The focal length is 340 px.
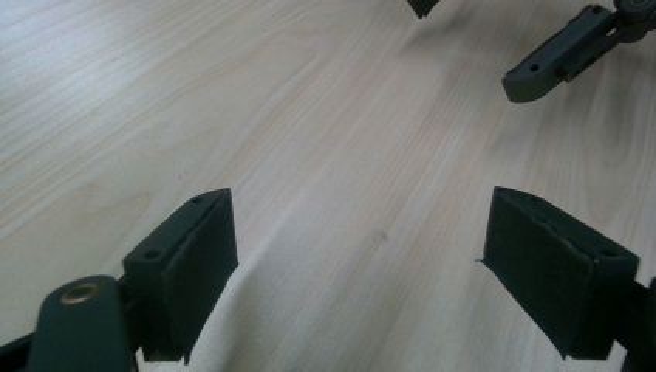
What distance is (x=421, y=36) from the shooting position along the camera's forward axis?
20.8 centimetres

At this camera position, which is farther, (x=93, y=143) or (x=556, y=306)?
(x=93, y=143)

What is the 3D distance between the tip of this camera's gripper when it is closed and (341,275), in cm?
2.9

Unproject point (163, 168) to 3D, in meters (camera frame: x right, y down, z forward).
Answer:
(-0.070, -0.008, 0.141)

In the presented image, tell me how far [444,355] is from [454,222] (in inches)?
2.07

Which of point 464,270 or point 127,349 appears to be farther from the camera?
point 464,270

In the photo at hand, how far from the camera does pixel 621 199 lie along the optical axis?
158 millimetres

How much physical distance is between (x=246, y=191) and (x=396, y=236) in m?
0.064

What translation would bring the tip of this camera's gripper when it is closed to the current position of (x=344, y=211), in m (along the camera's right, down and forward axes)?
(-0.003, 0.003, 0.026)

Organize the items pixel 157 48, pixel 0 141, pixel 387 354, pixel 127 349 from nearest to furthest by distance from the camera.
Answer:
pixel 127 349
pixel 387 354
pixel 0 141
pixel 157 48

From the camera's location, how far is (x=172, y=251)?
68mm

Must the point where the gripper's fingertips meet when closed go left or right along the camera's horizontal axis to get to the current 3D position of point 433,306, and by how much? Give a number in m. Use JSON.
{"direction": "right", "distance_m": 0.029}

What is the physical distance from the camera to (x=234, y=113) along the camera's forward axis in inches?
6.31

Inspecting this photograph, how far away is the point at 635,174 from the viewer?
16.7cm

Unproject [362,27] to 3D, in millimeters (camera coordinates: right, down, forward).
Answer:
(21, -98, 207)

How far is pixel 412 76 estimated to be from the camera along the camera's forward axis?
18.8 cm

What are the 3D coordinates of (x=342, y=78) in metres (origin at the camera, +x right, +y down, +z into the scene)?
(0.008, -0.058, 0.181)

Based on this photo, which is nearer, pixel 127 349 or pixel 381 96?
pixel 127 349

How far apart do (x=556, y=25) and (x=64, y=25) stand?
307mm

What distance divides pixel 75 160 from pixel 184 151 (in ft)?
0.144

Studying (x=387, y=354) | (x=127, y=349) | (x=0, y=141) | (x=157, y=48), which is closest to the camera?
(x=127, y=349)

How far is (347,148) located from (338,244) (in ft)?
0.157

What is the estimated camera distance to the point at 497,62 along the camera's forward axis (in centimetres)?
20.2

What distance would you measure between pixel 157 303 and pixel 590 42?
16.9cm

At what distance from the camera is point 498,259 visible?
7.9 centimetres

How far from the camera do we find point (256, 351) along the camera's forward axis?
0.359 ft

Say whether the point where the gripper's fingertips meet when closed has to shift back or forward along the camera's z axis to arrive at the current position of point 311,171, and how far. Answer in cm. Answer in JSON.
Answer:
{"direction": "forward", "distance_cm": 3.4}
